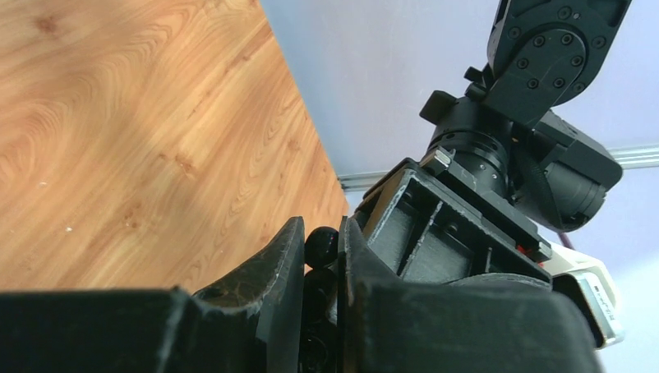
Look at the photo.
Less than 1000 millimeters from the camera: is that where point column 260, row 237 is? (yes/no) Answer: Yes
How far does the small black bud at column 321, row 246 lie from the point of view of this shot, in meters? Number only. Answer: 0.134
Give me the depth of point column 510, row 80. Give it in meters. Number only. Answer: 0.208
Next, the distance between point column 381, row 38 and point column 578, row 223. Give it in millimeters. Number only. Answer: 507
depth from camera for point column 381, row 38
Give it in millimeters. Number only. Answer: 645
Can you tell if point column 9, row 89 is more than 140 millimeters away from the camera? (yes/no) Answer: Yes
